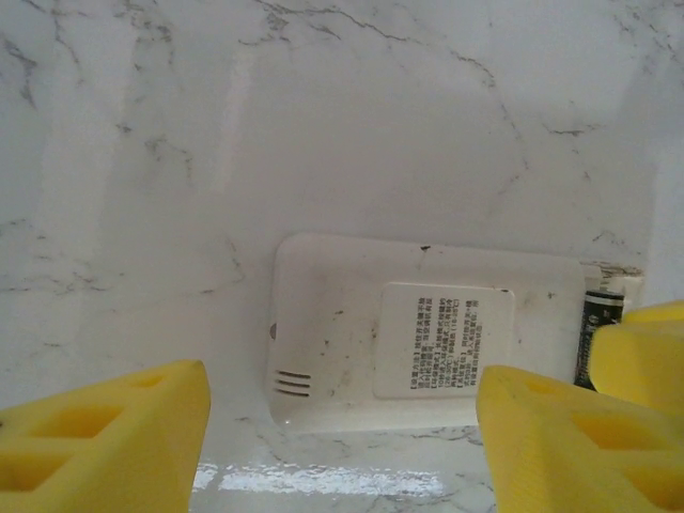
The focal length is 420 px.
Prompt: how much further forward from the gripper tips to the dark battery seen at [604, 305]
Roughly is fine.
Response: about 41 millimeters

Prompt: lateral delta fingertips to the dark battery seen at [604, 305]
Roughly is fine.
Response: 83 millimeters to the right

